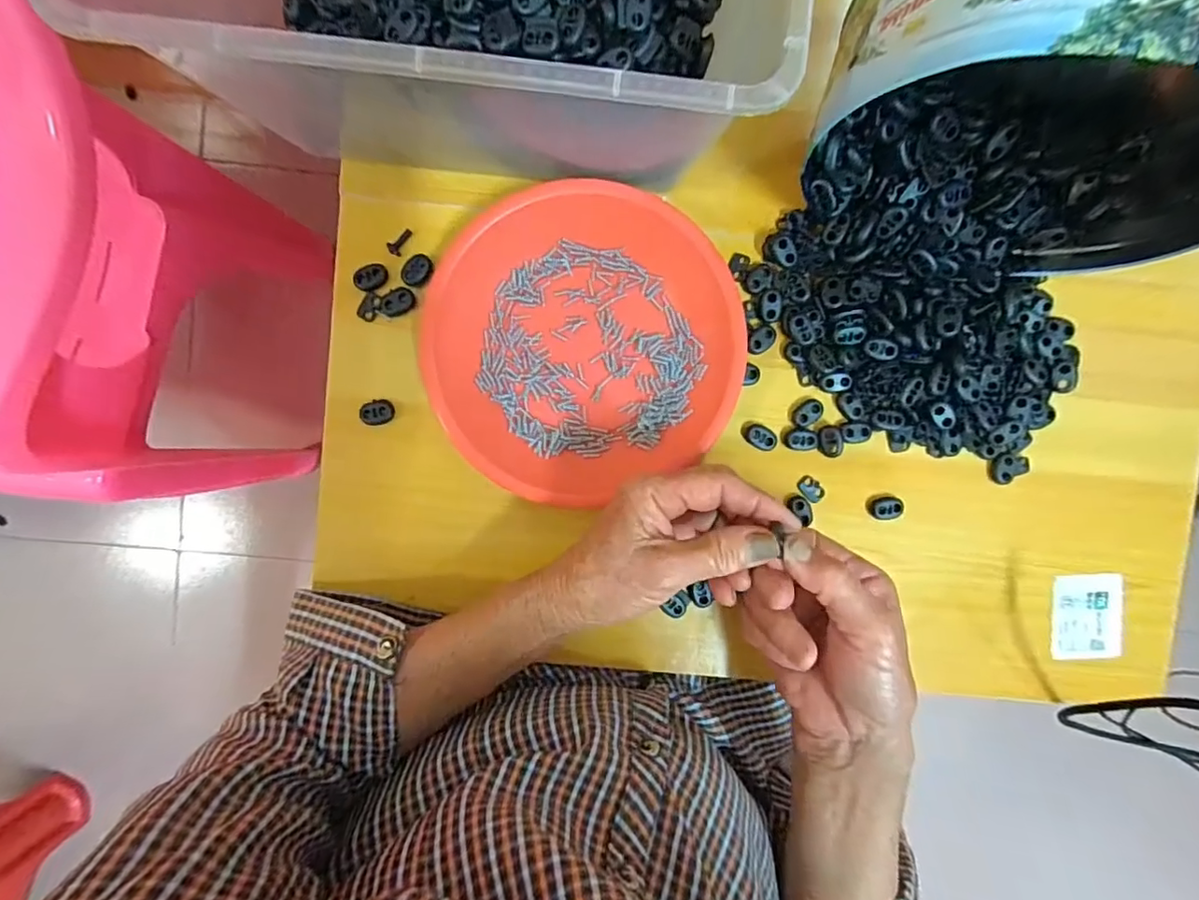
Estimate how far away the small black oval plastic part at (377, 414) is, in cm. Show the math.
Edge pixels: (358, 412), (396, 412)
Actual size ~ 2.5 cm
Size in pixels = 396 - 358 = 38 px
Focal length ~ 540 px
Depth = focal length * actual size / size in pixels = 540 * 2.5 / 38 = 35.5 cm
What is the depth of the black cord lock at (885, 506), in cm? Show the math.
Edge pixels: (865, 507), (904, 507)
Actual size ~ 2.6 cm
Size in pixels = 904 - 865 = 39 px
Depth = focal length * actual size / size in pixels = 540 * 2.6 / 39 = 36.0 cm
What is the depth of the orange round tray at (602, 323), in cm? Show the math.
Edge pixels: (417, 342), (747, 342)
Actual size ~ 20.9 cm
Size in pixels = 747 - 417 = 330 px
Depth = focal length * actual size / size in pixels = 540 * 20.9 / 330 = 34.2 cm
